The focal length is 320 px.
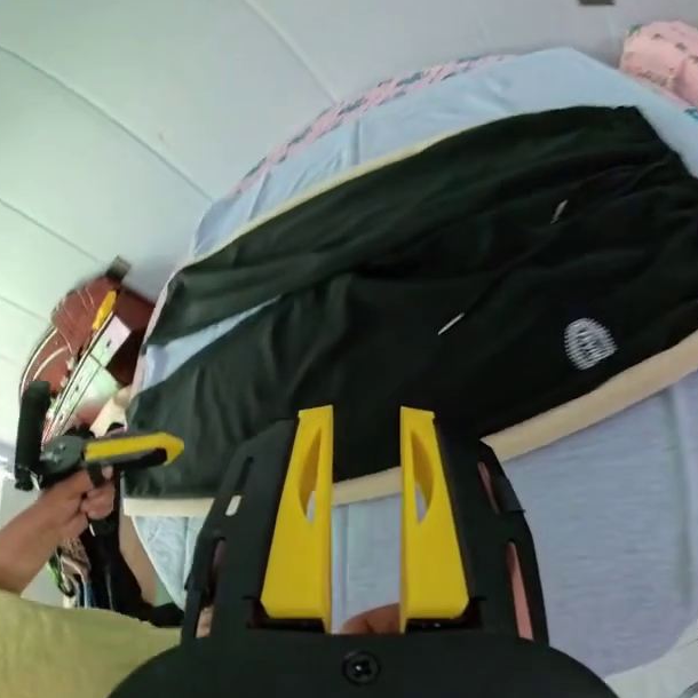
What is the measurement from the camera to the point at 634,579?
0.097 meters

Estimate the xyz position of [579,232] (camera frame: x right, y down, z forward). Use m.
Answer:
(0.177, -0.102, 0.210)

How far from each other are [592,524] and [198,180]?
1.193m

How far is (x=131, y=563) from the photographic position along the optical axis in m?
0.832

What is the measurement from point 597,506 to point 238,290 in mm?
512

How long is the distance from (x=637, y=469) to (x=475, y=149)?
37.1cm

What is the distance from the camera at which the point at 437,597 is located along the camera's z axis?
0.050m

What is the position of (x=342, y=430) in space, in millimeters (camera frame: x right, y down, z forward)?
(-5, 67, 257)

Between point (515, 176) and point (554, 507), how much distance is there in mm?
287

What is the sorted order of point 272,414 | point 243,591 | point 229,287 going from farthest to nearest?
point 229,287 > point 272,414 > point 243,591

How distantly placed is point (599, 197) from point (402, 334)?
0.698 feet

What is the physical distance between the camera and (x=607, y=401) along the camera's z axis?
0.491ft

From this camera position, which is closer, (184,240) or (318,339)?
(318,339)

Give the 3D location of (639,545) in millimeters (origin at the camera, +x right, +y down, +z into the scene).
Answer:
(161, 96, 106)

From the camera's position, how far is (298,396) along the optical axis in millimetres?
304

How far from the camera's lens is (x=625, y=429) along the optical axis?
14.4cm

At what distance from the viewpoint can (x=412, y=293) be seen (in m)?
0.278

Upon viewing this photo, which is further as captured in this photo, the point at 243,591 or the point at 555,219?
the point at 555,219

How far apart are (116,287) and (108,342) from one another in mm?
219

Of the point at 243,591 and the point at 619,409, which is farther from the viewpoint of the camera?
the point at 619,409

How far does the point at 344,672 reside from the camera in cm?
3.4

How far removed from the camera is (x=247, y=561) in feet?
0.193

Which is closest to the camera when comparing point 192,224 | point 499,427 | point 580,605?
point 580,605
